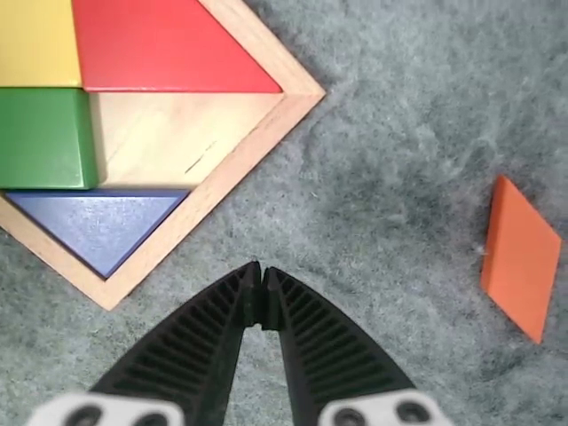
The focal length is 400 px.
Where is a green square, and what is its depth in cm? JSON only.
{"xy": [46, 126], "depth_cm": 14.0}
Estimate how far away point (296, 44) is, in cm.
14.3
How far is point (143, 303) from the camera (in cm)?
17.0
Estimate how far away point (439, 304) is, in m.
0.17
